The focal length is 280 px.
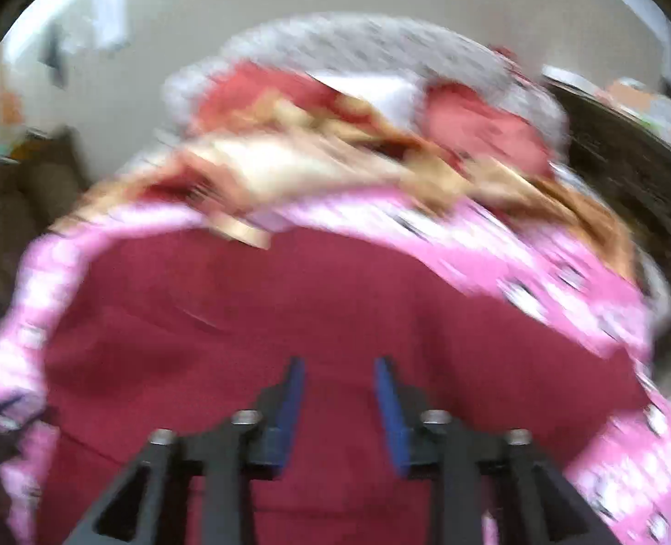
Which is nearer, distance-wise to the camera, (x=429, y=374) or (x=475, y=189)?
(x=429, y=374)

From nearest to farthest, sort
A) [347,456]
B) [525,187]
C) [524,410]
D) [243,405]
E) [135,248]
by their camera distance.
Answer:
[524,410] < [347,456] < [243,405] < [135,248] < [525,187]

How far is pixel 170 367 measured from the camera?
0.187m

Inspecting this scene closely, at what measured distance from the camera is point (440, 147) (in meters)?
0.320

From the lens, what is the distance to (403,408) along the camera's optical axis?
0.077 meters

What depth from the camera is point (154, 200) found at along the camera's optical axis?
30.7cm

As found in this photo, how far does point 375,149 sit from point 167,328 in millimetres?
302

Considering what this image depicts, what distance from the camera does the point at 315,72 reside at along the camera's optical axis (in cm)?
65.5

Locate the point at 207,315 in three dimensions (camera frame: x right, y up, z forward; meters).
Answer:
(-0.103, -0.033, 0.208)

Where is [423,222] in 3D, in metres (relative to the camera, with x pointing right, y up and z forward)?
(0.086, 0.049, 0.265)

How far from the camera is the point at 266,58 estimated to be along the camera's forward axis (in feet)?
2.087

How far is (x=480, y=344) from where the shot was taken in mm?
138

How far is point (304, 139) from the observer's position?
30.2cm

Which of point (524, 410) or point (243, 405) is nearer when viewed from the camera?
point (524, 410)

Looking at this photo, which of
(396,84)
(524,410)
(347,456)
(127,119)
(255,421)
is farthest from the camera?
(127,119)

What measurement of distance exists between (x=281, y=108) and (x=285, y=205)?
23.9 cm

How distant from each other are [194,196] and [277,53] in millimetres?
637

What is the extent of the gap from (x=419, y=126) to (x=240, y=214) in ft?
1.967

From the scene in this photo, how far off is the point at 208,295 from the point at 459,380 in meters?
0.194

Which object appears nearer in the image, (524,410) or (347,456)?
(524,410)

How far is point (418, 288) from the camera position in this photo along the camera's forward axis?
0.200 metres

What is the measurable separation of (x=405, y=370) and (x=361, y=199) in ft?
0.629

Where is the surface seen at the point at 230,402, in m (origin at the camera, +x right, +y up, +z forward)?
(-0.072, -0.086, 0.167)
